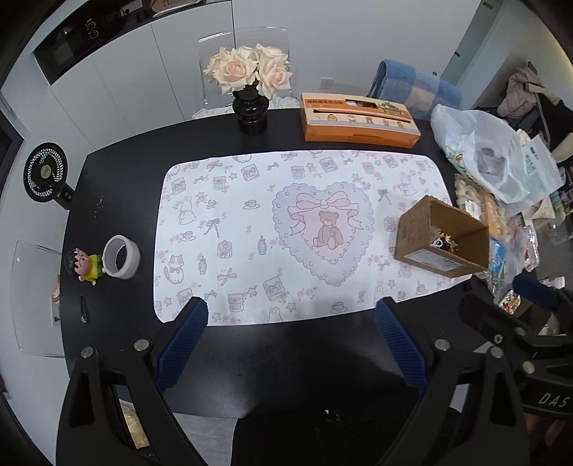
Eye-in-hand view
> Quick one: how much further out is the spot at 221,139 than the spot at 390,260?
The spot at 221,139 is 7.9 centimeters farther back.
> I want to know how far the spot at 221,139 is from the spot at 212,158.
Around 6.8 centimeters.
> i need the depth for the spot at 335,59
The spot at 335,59 sits about 96.2 centimeters away.
